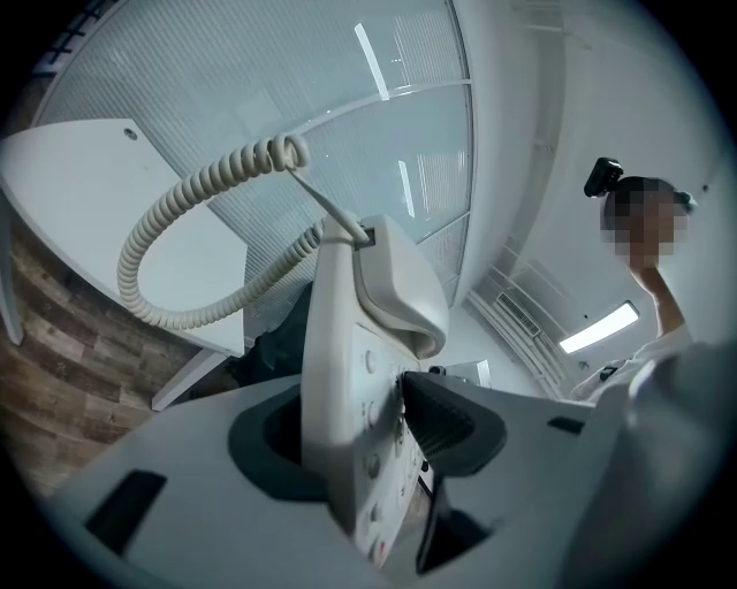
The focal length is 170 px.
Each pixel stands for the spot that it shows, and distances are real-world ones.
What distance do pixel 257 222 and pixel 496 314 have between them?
10.715 ft

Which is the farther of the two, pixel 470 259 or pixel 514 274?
pixel 514 274

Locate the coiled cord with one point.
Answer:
(161, 230)

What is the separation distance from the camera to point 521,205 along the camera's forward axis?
5.590ft

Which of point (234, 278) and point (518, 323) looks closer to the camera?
point (234, 278)

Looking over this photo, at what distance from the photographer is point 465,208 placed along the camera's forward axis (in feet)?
4.38

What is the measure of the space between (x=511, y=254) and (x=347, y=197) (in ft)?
8.82

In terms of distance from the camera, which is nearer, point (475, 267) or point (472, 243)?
point (472, 243)

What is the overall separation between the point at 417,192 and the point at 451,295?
2.01 m

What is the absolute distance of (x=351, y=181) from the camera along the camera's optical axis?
801 millimetres

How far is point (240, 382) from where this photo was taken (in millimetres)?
771

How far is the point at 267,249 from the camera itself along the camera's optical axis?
837mm

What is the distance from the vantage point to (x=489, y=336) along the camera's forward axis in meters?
2.78

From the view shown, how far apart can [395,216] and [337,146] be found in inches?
22.06

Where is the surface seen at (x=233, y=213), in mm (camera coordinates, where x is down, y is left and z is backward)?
(-360, 612, -626)

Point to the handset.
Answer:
[396, 277]

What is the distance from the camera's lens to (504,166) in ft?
3.68

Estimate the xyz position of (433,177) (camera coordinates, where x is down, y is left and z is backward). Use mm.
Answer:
(-761, -424, -984)

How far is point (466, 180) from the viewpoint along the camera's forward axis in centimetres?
110.9
